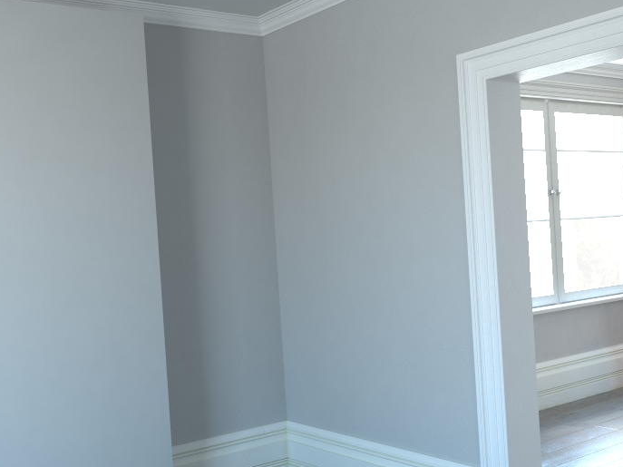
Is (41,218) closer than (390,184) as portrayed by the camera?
Yes

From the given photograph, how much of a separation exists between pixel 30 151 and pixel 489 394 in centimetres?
233

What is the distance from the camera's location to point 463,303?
3.65 m

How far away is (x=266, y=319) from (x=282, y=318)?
106 millimetres

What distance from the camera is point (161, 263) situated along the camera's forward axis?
434cm

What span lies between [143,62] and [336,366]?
190 cm

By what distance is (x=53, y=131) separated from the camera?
372 centimetres

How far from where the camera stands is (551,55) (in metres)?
3.21

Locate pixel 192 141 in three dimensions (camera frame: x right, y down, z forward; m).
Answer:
(-0.66, -0.51, 4.49)

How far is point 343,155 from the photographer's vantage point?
4.27 m

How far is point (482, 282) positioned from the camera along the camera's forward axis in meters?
3.53

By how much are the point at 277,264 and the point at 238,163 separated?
64cm

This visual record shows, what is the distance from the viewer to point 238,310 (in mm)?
4624

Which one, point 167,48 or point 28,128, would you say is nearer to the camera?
point 28,128

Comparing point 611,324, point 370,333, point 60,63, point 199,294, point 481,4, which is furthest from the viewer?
point 611,324

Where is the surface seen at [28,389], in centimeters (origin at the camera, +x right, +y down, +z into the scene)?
(-128, 71, 360)

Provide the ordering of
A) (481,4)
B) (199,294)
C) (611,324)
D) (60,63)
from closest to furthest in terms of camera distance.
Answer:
(481,4), (60,63), (199,294), (611,324)

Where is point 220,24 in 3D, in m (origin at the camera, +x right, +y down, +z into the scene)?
(-0.52, -1.19, 4.60)

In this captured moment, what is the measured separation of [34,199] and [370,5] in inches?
74.3

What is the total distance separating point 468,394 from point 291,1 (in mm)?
2300

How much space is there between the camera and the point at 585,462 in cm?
480

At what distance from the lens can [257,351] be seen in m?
4.69
